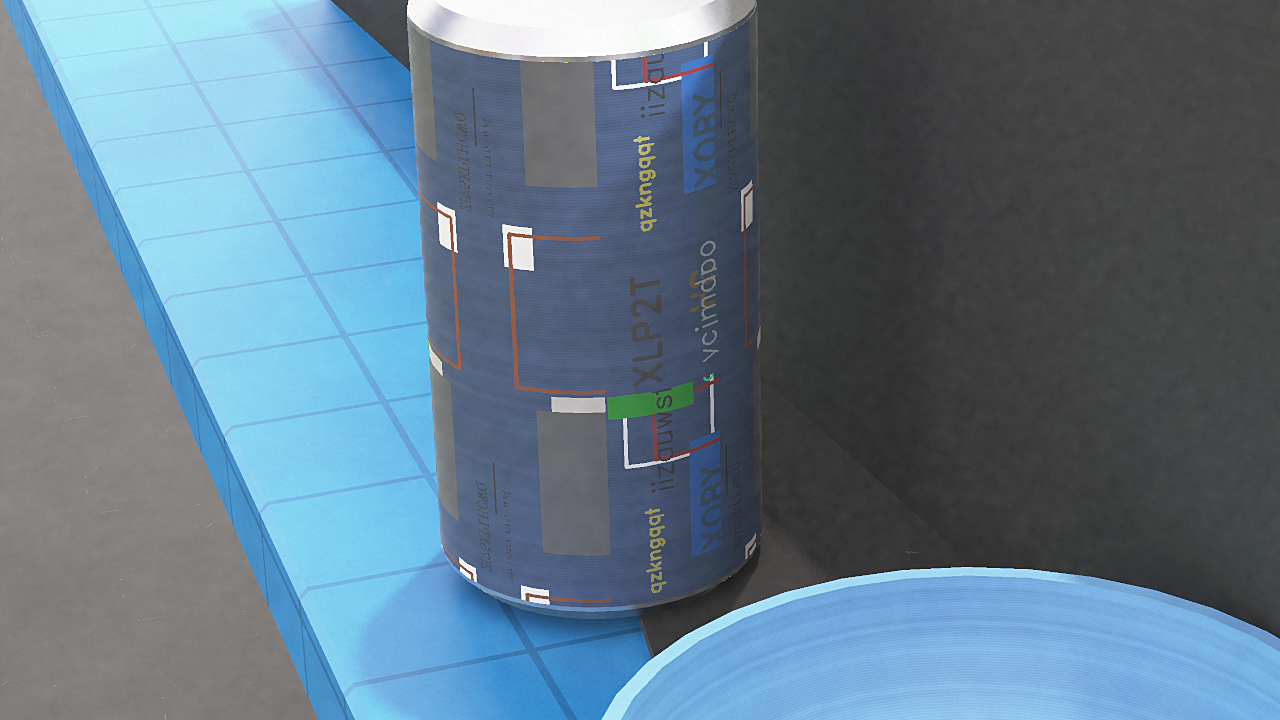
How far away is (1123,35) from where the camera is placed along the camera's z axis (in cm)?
48.3

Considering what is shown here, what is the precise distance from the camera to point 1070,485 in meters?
0.530

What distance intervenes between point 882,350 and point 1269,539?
0.456ft

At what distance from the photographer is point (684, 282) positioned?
1.737 ft

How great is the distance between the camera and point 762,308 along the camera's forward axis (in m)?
0.650

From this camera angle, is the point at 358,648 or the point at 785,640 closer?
the point at 785,640

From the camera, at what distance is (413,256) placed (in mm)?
736

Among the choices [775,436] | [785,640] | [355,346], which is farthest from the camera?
[355,346]

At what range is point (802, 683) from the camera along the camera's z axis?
0.487 m

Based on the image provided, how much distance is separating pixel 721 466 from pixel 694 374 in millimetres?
23

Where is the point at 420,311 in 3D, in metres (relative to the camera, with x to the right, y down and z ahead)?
(-0.055, -0.012, 0.704)

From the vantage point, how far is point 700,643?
475 millimetres

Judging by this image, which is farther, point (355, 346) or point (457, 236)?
point (355, 346)

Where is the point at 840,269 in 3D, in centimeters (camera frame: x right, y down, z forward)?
(4.3, -1.9, 60.6)

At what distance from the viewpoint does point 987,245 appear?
54.3 cm

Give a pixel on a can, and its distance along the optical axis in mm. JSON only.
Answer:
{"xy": [591, 295], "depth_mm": 525}

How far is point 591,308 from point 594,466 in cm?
3.3

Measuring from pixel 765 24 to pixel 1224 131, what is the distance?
17.6 cm
